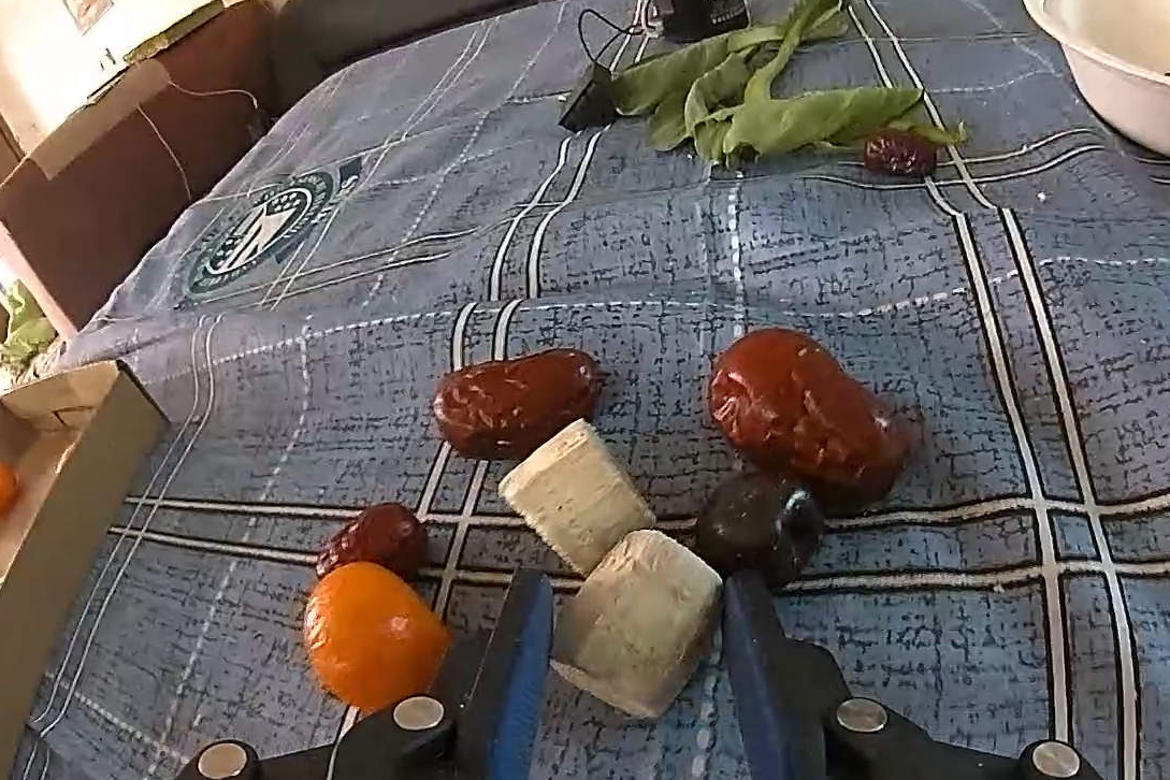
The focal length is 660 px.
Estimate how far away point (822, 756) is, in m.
0.07
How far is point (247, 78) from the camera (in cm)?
137.1
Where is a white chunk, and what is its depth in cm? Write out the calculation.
Position in the image: (577, 497)
Endpoints: (535, 532), (621, 467)
Apparent size = sqrt((621 - 535)^2 + (532 - 467)^2) = 108 px
Physical size ≈ 2.2 cm
Depth = focal length * physical size / apparent size = 660 * 2.2 / 108 = 13.4 cm
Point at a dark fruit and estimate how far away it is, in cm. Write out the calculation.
Position in the image: (756, 521)
Endpoints: (700, 514), (818, 543)
Apparent size = sqrt((818 - 700)^2 + (543 - 514)^2) = 122 px
Physical size ≈ 2.5 cm
Depth = focal length * physical size / apparent size = 660 * 2.5 / 122 = 13.5 cm
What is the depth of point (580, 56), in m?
0.40
